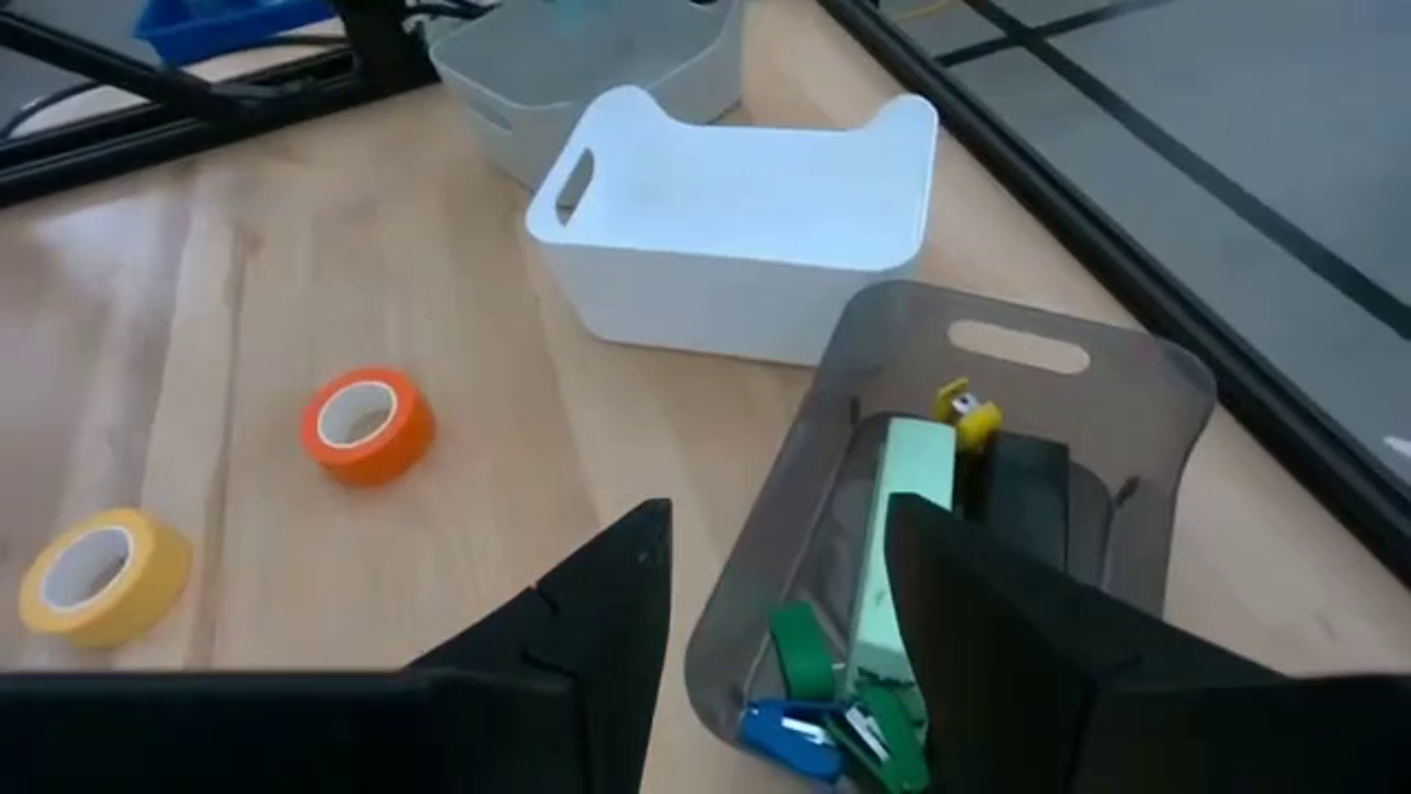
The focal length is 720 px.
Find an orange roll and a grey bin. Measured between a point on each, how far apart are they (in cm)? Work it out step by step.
Orange roll: at (369, 426), depth ≈ 38.5 cm
Grey bin: at (525, 62), depth ≈ 52.6 cm
Gap across the image ≈ 26.9 cm
Depth gap = 52.6 - 38.5 = 14.1 cm
Straight-line distance = sqrt(gap across the image^2 + depth gap^2) = sqrt(26.9^2 + 14.1^2) = 30.4 cm
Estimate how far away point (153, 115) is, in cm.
59.4
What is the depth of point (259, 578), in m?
0.346
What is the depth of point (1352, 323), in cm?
138.8
